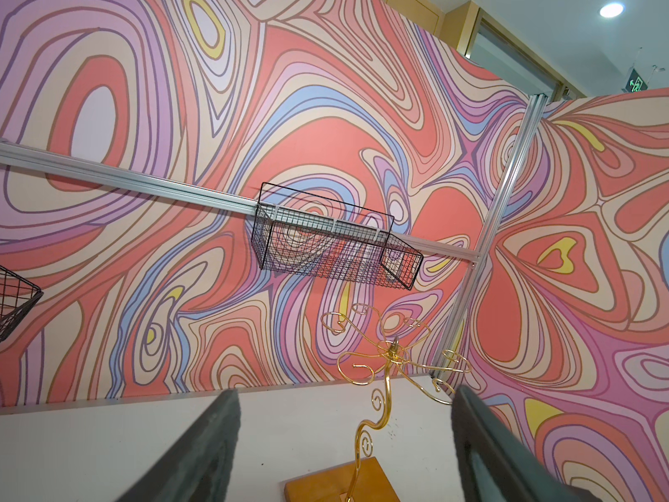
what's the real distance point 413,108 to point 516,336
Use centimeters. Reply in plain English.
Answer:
~70.1 cm
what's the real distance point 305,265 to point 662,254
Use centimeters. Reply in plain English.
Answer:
~80.6 cm
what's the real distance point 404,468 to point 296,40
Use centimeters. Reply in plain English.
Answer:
~92.8 cm
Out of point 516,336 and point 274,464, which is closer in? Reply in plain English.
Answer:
Point 274,464 is in front.
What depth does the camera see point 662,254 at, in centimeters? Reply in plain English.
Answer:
The depth is 59.5 cm.
